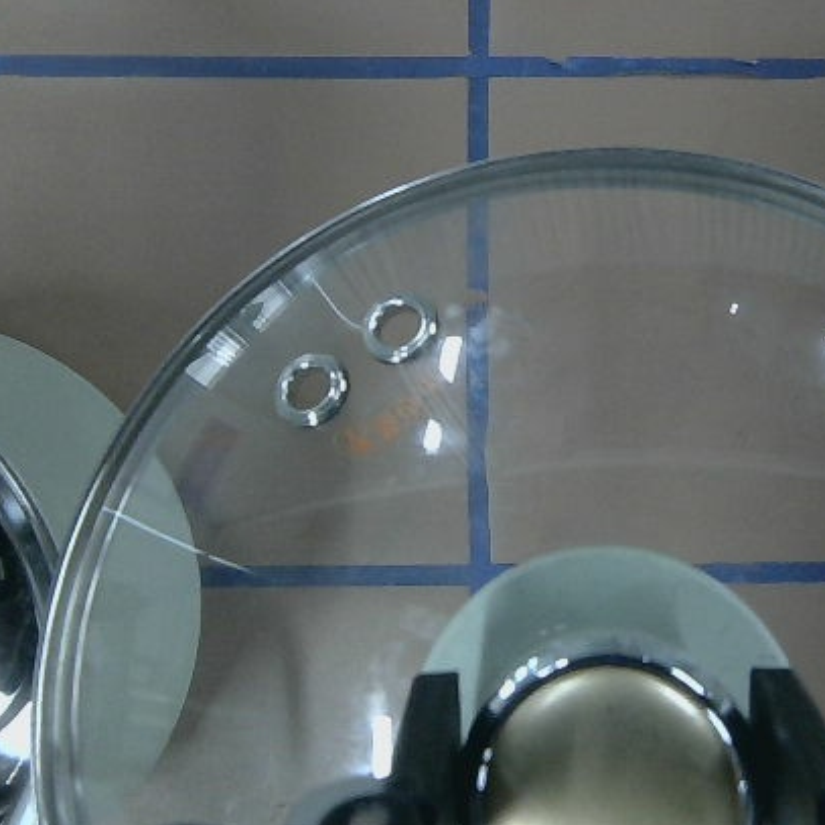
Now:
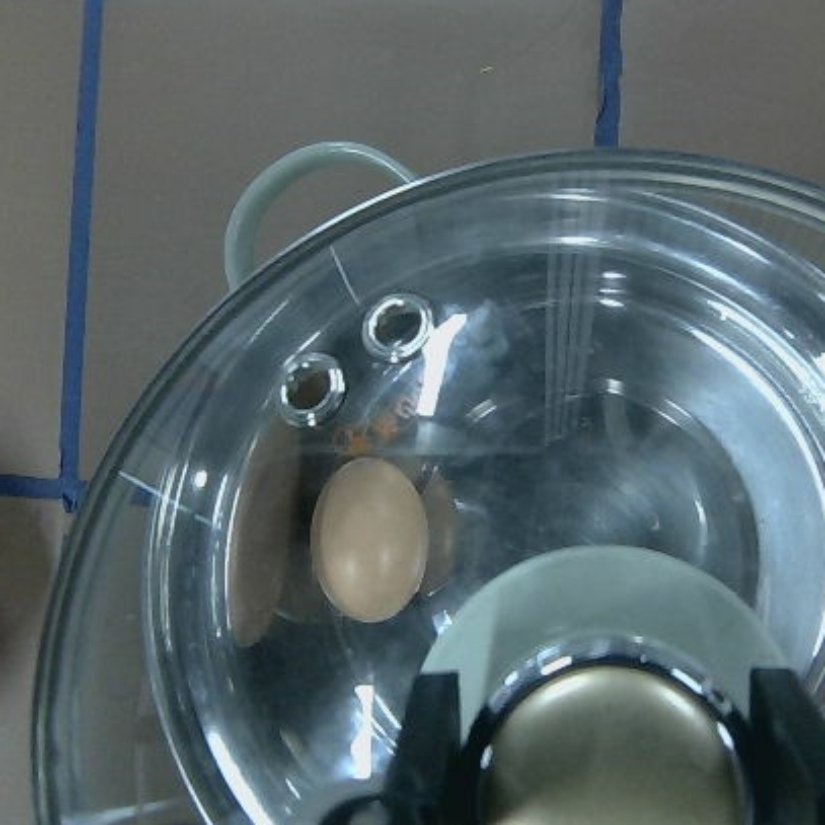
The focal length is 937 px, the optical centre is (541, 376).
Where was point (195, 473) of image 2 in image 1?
out of view
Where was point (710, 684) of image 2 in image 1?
moved
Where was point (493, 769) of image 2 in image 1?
moved
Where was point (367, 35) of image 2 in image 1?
out of view
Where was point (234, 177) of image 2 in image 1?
out of view
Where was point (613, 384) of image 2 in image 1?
out of view
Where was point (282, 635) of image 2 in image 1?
out of view
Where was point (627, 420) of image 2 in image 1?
out of view
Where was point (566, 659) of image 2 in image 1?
moved
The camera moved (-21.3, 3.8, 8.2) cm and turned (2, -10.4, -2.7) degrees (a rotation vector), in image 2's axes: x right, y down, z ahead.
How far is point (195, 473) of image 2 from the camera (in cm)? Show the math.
In image 1: out of view, so can't triangulate
Estimated depth ≈ 24.1 cm
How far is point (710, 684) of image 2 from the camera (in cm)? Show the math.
In image 1: it moved, so can't triangulate
Estimated depth ≈ 14.4 cm
